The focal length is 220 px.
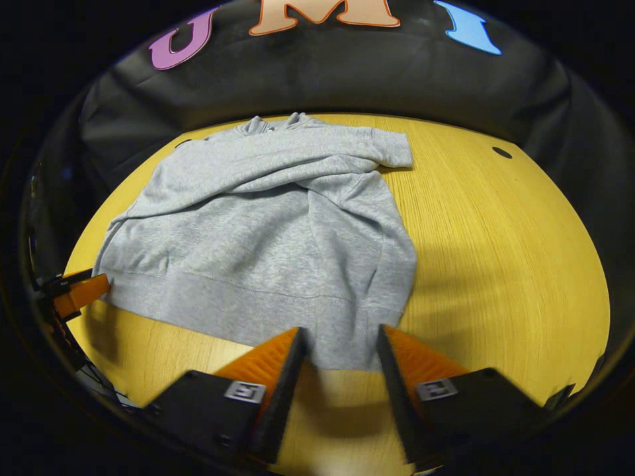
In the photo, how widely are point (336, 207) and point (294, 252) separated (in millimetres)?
70

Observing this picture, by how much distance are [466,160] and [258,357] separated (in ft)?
1.418

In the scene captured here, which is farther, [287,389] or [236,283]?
[236,283]

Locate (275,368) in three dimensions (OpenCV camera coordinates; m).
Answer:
(-0.024, 0.075, 0.088)

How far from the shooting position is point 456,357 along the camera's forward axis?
0.114 metres

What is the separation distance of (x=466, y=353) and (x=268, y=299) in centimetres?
17.4

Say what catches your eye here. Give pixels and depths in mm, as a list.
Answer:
- tabletop (512, 265): 156 mm
- sweatshirt (268, 231): 213 mm

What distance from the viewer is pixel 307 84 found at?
41.0cm

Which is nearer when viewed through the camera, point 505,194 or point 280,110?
point 505,194

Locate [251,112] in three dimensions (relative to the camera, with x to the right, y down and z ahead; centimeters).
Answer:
(-20.3, -41.0, 49.0)

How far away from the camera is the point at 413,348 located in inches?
3.87

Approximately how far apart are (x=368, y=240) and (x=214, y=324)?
165mm

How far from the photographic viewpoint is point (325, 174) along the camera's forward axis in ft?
0.717

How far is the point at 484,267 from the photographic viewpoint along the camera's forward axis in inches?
6.37

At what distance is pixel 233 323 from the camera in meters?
0.156

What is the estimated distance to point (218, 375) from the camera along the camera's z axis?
7.6 centimetres

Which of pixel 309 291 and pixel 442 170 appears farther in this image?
pixel 442 170

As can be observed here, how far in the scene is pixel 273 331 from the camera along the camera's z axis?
0.492 feet
